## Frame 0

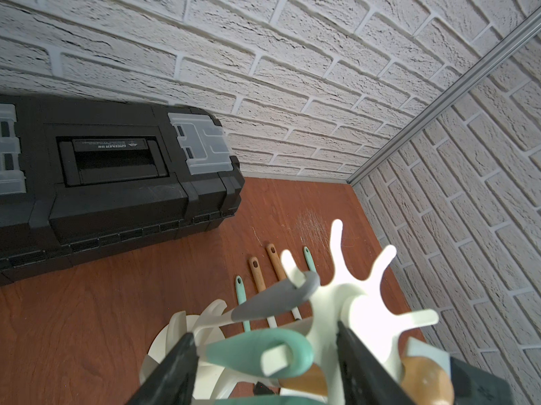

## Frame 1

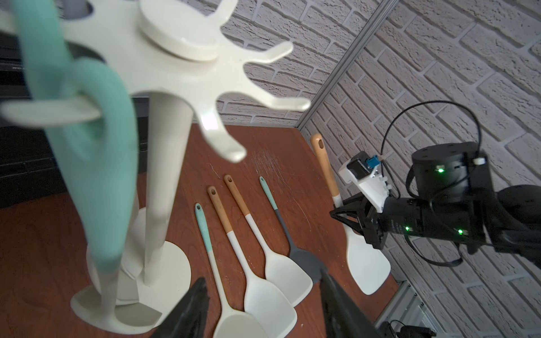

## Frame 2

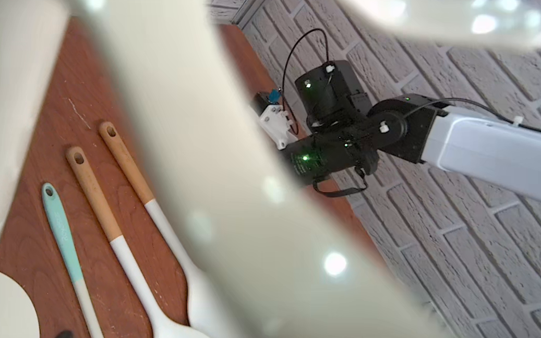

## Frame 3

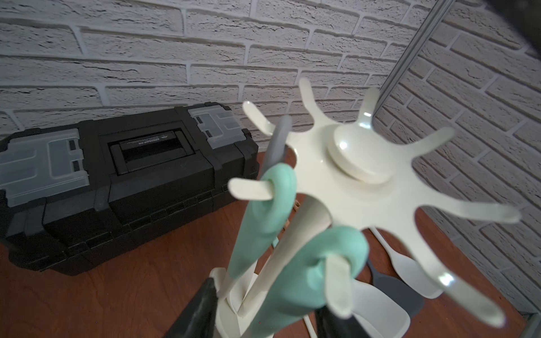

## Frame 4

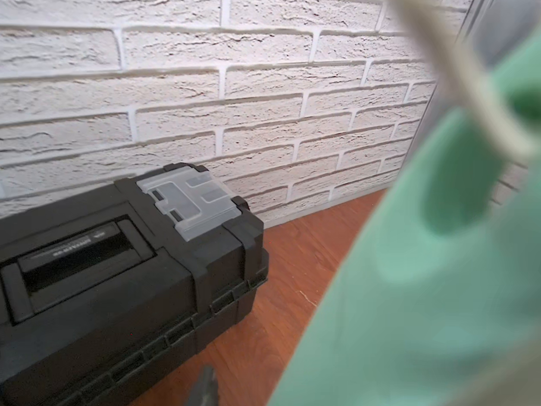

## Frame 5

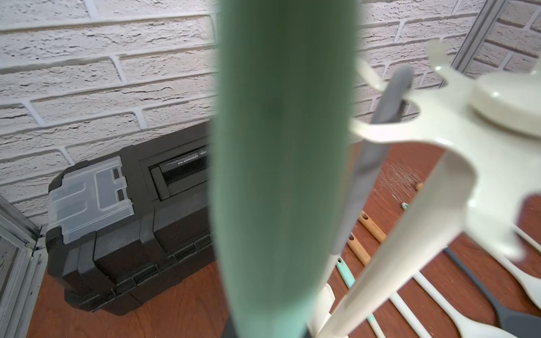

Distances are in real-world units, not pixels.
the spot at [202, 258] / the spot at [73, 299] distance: 17 cm
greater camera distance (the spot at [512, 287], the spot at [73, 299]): the spot at [512, 287]
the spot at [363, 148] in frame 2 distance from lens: 48 cm
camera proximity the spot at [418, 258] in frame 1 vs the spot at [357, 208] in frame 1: the spot at [357, 208] in frame 1
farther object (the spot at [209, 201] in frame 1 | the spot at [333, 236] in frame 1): the spot at [333, 236] in frame 1
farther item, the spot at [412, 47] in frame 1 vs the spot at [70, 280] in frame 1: the spot at [412, 47] in frame 1
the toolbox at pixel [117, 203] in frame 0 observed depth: 31 cm
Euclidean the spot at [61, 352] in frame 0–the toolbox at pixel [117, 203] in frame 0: 23 cm
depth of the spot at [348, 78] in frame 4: 56 cm
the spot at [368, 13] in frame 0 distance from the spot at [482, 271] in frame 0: 66 cm
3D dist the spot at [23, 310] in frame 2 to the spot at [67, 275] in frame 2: 5 cm
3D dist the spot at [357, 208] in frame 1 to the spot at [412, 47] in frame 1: 55 cm
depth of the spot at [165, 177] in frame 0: 35 cm
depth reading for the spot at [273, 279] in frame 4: 52 cm
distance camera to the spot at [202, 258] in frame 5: 39 cm
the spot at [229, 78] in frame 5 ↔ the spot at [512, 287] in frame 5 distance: 63 cm
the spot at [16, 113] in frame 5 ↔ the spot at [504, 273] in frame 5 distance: 91 cm
